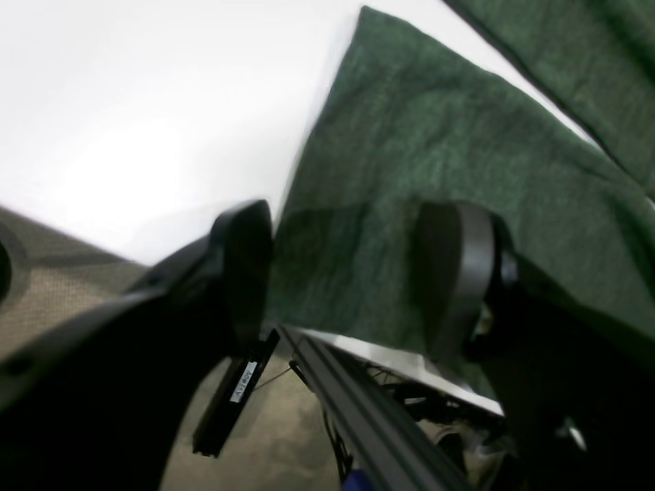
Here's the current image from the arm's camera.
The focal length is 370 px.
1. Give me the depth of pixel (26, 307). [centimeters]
80.6
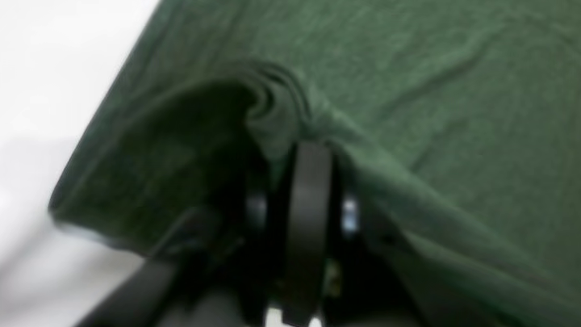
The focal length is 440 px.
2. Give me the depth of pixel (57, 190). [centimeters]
15.0
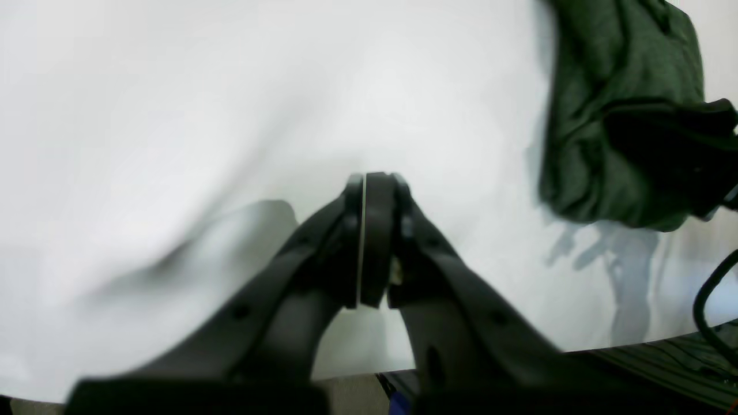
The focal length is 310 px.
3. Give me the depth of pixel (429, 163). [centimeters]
18.9
